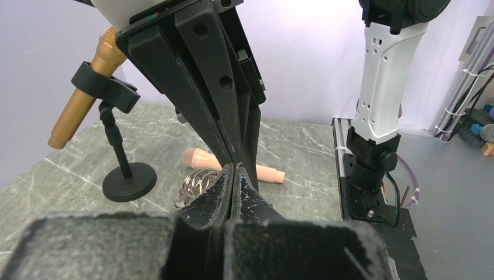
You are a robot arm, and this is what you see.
Is a left pan the correct fix for the gold microphone being off-centre? Return JSON.
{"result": "yes"}

In the unaltered camera image, is the gold microphone to the left or right of the gripper? Return JSON.
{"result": "left"}

